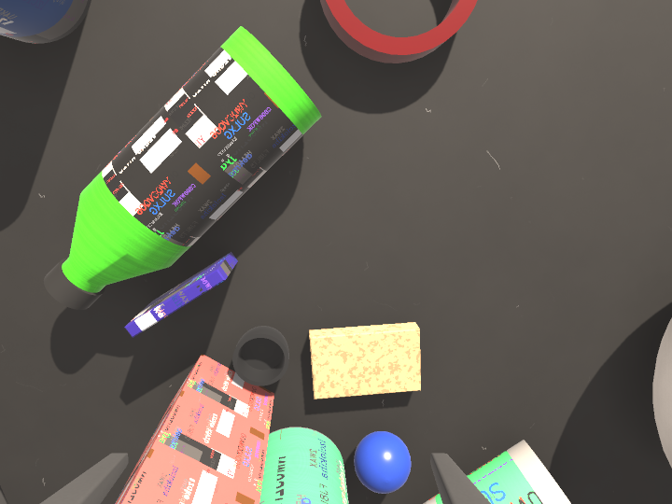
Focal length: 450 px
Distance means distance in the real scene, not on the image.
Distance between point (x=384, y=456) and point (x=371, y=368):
0.06 meters
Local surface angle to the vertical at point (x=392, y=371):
90°
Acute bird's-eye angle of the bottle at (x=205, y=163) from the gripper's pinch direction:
43°
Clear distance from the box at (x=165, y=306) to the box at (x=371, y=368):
0.07 meters
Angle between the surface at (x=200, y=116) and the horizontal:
16°
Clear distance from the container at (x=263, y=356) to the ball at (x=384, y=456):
0.08 meters
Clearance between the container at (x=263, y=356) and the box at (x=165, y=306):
0.04 meters
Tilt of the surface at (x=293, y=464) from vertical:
0°
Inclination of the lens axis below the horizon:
78°
